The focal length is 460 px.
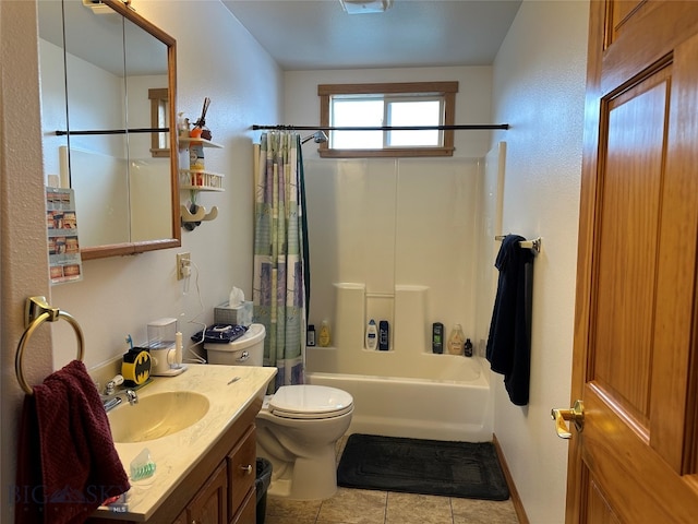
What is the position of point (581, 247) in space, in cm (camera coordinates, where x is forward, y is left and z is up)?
(108, -55, 3)

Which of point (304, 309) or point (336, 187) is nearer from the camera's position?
point (304, 309)

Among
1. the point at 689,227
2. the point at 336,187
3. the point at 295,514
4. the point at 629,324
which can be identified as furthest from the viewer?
the point at 336,187

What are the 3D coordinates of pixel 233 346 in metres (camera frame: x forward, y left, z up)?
(2.12, 0.54, -0.39)

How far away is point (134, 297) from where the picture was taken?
66.7 inches

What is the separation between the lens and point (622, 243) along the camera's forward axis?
0.86 m

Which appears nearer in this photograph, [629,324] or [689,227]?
[689,227]

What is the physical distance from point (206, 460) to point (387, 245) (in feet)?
8.09

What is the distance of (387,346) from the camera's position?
11.5ft

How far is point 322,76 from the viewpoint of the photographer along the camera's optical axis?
3.55 metres

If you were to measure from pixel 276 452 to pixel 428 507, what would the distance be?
0.83 metres

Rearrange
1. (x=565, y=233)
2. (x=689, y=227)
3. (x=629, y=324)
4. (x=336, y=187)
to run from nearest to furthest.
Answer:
(x=689, y=227) → (x=629, y=324) → (x=565, y=233) → (x=336, y=187)

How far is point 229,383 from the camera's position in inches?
62.7

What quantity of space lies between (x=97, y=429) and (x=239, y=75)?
2.31m

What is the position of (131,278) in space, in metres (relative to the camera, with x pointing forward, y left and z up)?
(1.67, 0.80, -0.06)

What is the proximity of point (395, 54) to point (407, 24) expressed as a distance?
1.61 ft

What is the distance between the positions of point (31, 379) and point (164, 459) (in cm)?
45

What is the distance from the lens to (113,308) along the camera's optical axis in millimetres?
1579

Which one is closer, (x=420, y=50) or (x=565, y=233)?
(x=565, y=233)

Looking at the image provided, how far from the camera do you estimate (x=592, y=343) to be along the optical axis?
1.01m

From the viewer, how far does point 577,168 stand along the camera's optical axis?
1535 millimetres

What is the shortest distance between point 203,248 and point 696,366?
6.65 feet

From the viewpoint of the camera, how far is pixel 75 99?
4.48 feet
